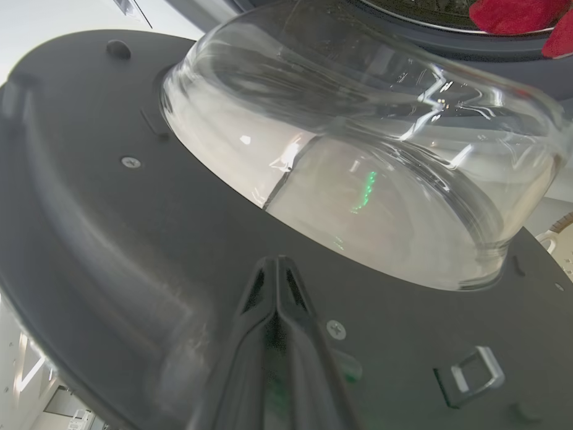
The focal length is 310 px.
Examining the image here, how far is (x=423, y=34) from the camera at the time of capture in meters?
0.34

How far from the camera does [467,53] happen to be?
1.088ft

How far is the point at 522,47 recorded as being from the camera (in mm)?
311

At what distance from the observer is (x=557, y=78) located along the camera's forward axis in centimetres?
29.3
